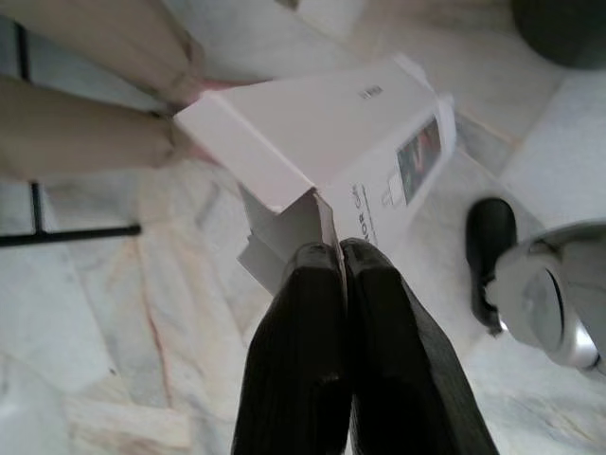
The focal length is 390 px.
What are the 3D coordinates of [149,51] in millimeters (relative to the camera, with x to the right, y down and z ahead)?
(-189, -213, 462)

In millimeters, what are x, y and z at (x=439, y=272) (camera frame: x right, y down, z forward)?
(218, 73, 625)

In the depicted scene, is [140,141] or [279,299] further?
[140,141]

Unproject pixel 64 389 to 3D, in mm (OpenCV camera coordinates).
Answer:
(-560, 376, 891)

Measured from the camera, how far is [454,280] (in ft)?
2.03

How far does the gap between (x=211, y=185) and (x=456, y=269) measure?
18.36 inches

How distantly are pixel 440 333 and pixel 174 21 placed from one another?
1.775ft

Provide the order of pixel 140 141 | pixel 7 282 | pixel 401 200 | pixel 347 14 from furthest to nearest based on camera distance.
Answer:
pixel 7 282 → pixel 347 14 → pixel 140 141 → pixel 401 200

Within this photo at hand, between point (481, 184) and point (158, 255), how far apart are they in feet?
2.04

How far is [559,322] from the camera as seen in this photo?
26.7 cm

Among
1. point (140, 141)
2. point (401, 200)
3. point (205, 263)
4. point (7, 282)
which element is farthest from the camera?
point (7, 282)

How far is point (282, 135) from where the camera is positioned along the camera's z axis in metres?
0.13

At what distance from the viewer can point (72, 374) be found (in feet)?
2.89

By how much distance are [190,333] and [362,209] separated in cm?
71.9

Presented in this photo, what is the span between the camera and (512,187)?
58.4cm

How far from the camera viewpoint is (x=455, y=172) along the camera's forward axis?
60.5cm

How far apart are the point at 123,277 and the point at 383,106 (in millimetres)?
779

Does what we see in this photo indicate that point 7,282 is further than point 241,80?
Yes

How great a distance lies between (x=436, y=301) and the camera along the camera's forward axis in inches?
24.76

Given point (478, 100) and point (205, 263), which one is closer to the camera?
point (478, 100)

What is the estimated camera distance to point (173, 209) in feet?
2.54

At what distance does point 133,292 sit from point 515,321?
0.73 m

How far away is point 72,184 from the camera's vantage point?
849 millimetres
